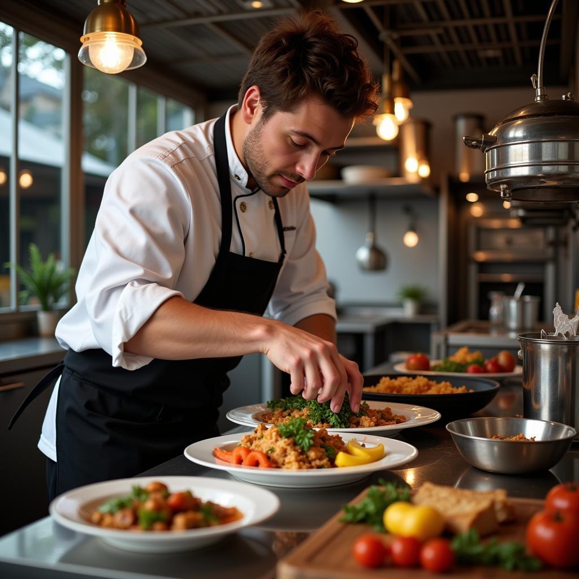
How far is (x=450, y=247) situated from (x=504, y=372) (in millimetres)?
3338

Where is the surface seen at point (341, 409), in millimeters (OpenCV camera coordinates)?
(106, 245, 1435)

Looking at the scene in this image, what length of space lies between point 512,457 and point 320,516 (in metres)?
0.39

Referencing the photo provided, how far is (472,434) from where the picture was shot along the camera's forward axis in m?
1.38

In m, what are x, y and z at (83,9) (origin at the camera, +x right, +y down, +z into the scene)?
(-1.19, -1.63, 4.07)

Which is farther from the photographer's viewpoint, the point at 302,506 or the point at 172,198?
the point at 172,198

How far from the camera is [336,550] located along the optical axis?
2.72 ft

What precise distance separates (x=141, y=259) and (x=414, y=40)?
4.17m

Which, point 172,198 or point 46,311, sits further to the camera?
point 46,311

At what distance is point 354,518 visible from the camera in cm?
92

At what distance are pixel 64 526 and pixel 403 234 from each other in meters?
5.38

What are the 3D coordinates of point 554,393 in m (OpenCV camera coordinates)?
(0.55, 0.22, 1.46)

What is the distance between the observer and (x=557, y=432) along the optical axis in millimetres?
1312

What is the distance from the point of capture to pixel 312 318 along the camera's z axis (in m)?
2.03

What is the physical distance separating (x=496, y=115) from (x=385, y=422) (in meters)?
4.83

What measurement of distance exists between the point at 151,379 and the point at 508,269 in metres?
4.76

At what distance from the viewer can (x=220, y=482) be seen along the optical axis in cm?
102

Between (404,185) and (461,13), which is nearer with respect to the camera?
(461,13)

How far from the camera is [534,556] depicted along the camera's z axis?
0.81 metres

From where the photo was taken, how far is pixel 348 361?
143 centimetres

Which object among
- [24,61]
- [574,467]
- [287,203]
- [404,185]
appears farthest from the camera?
[404,185]

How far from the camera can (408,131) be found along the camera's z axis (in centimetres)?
548

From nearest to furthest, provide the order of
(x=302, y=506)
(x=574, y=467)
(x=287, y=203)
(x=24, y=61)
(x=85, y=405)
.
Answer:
1. (x=302, y=506)
2. (x=574, y=467)
3. (x=85, y=405)
4. (x=287, y=203)
5. (x=24, y=61)
